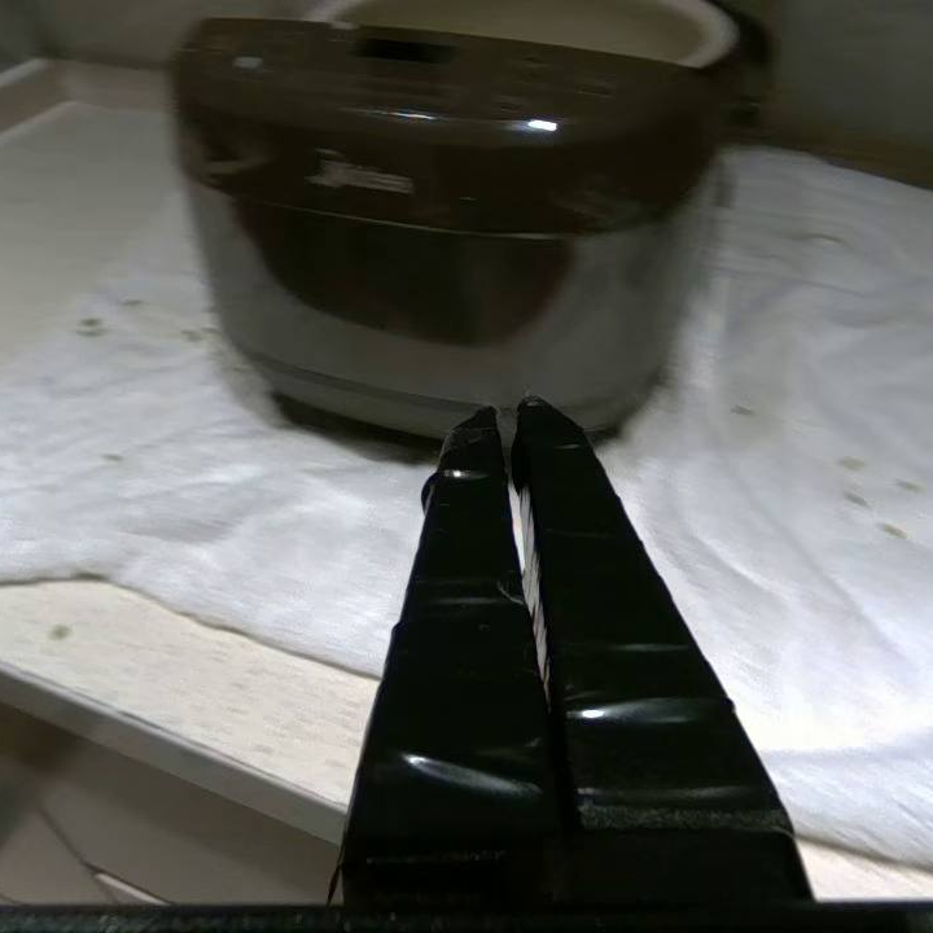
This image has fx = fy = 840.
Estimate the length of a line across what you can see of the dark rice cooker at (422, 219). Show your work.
Actual span ≈ 21.4 cm
Edge pixels: (193, 219), (684, 219)
Span in pixels = 684 - 193 = 491 px
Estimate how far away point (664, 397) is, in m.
0.46
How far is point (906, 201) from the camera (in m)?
0.60
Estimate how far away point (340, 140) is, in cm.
31.7
